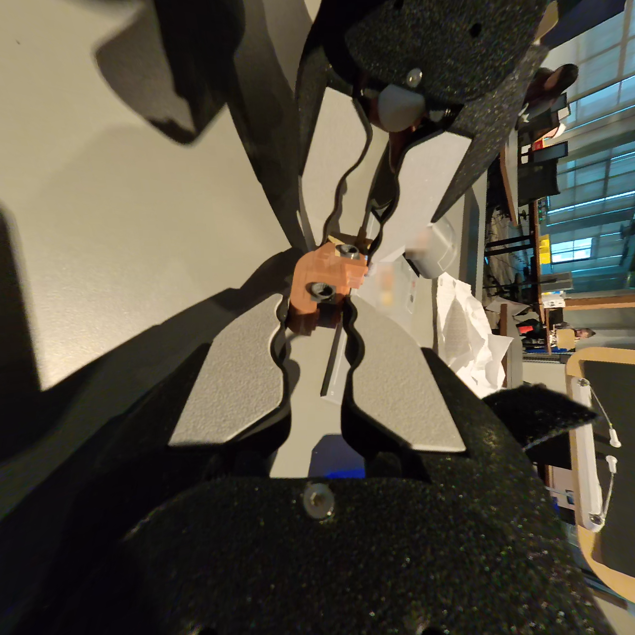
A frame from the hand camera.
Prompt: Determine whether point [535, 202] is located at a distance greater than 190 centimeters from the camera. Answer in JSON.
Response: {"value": true}

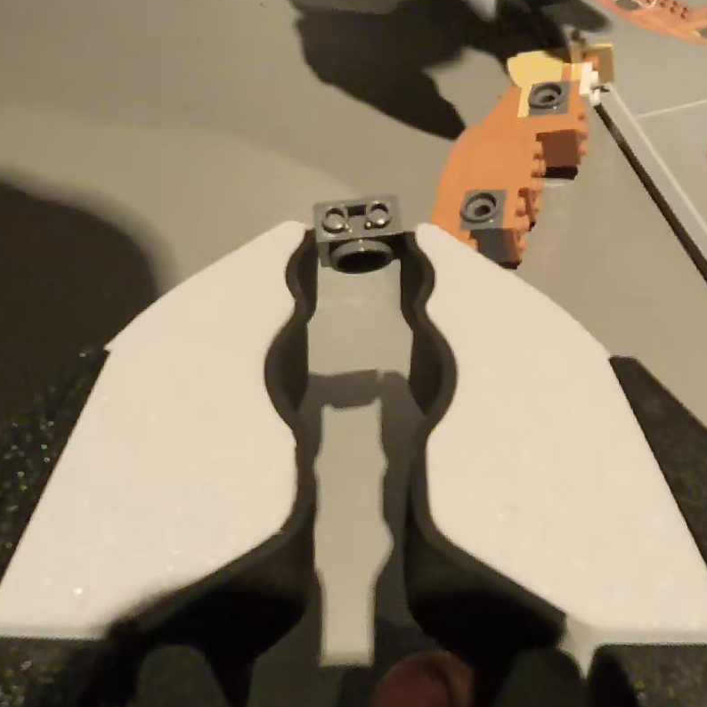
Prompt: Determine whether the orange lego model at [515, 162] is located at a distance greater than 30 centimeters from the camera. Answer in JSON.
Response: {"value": false}

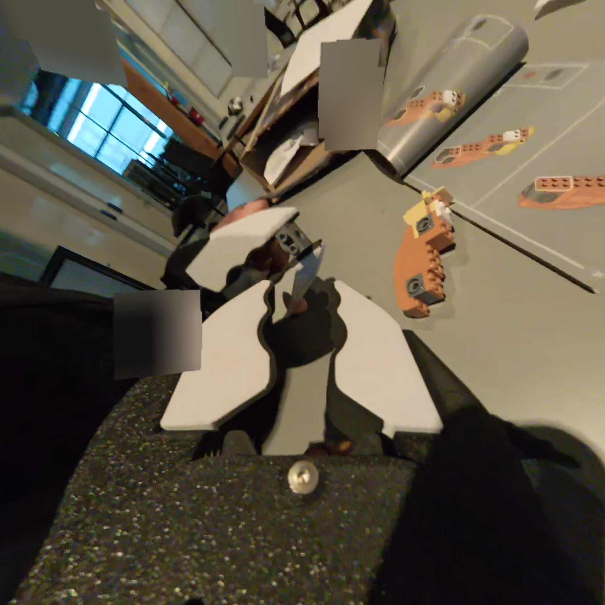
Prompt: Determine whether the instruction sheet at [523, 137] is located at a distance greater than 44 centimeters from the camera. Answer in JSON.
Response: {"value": false}

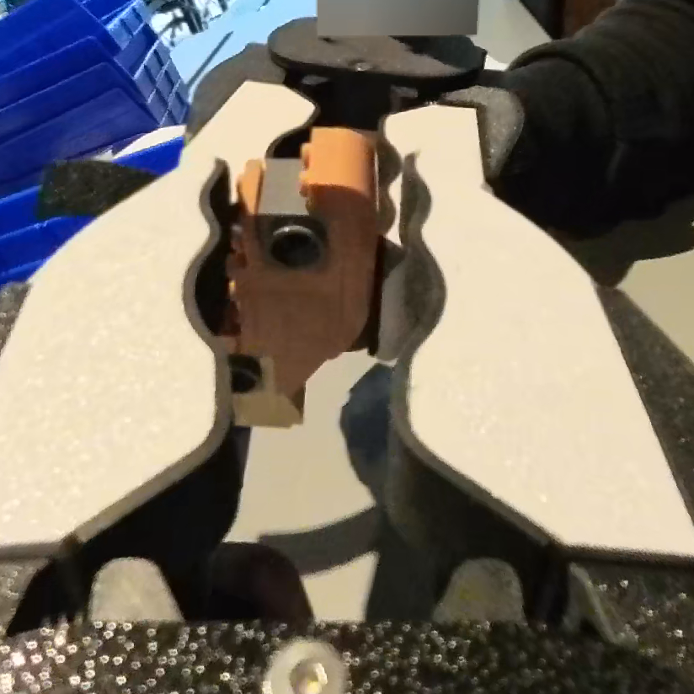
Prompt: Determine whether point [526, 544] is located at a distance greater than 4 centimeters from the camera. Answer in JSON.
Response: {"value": true}

